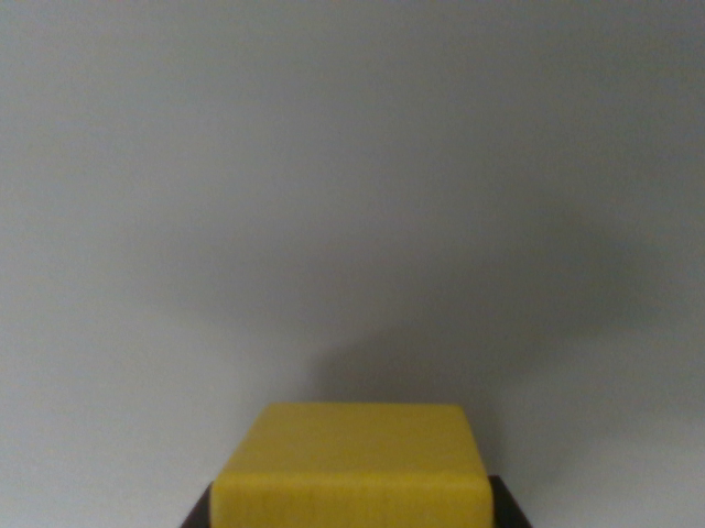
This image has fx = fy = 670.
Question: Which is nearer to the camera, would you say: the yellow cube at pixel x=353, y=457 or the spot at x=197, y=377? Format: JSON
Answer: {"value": "yellow cube at pixel x=353, y=457"}

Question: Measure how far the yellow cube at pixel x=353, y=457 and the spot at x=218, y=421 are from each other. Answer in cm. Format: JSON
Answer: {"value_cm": 6.1}

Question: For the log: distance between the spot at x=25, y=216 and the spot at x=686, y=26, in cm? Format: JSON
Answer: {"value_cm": 15.7}

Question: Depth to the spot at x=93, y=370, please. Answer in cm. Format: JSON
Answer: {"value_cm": 16.7}

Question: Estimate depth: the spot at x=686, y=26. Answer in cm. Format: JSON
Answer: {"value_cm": 14.5}

